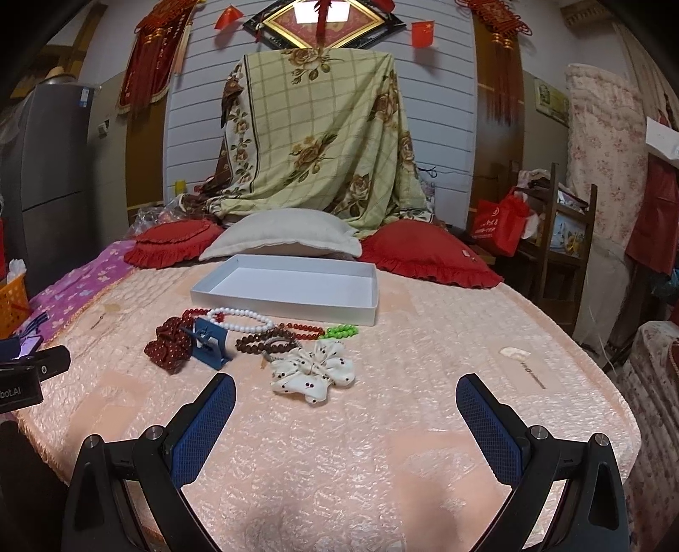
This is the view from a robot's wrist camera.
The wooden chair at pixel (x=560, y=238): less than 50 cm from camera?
no
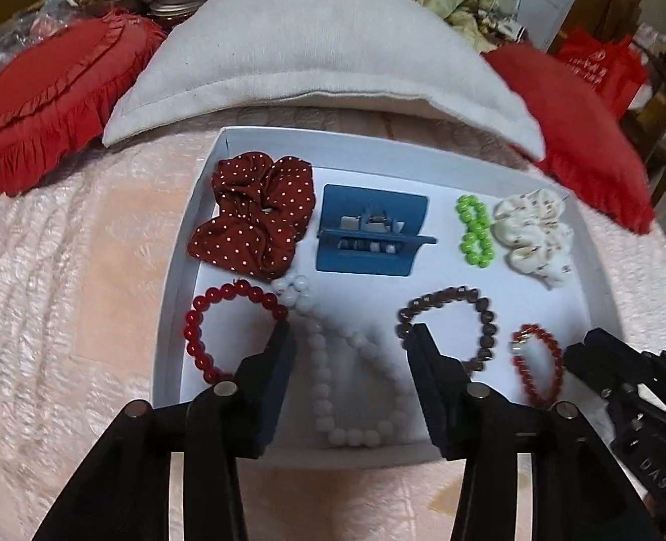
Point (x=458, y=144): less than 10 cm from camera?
no
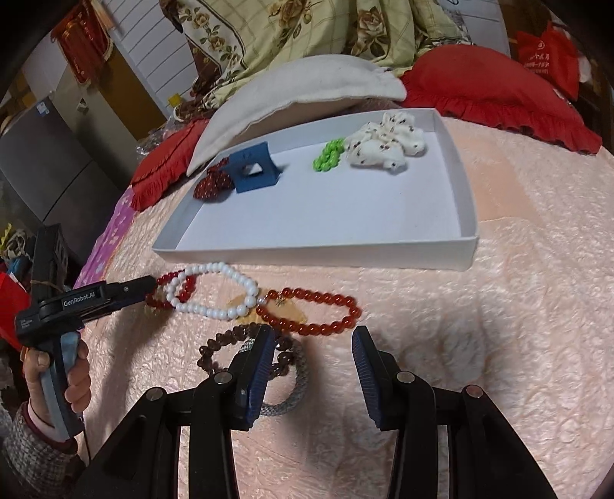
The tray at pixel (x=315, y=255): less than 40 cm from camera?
yes
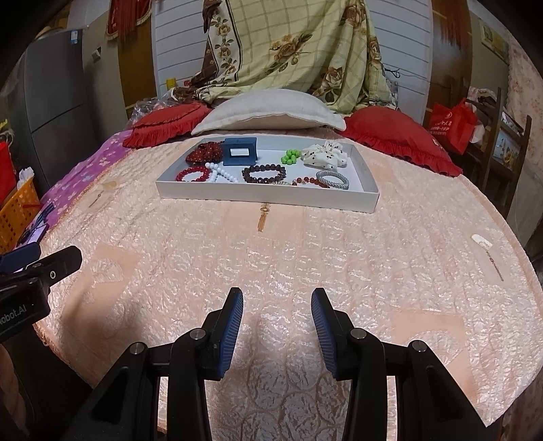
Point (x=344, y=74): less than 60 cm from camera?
no
